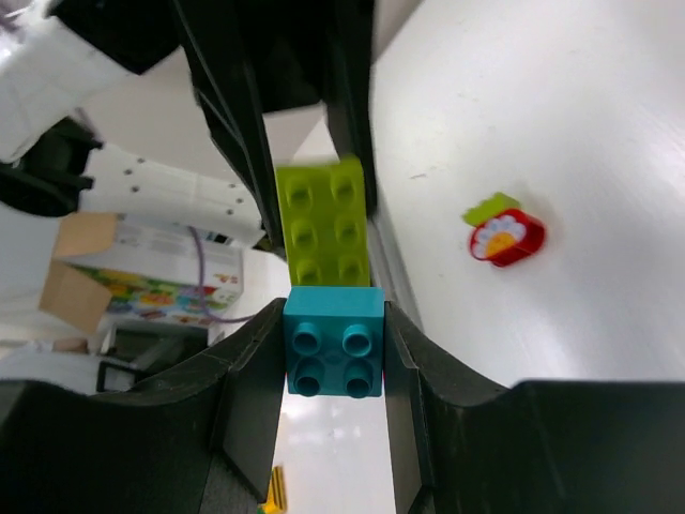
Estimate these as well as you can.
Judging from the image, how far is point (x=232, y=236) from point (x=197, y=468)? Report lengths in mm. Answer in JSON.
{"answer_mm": 458}
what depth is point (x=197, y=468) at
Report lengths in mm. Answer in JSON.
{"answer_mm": 63}
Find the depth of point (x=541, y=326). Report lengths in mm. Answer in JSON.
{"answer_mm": 361}
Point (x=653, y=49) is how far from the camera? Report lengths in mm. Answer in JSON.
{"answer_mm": 336}
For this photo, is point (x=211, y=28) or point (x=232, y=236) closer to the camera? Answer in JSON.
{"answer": "point (x=211, y=28)"}
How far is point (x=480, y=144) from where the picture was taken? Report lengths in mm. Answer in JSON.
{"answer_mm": 462}
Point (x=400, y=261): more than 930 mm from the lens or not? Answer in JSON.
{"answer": false}
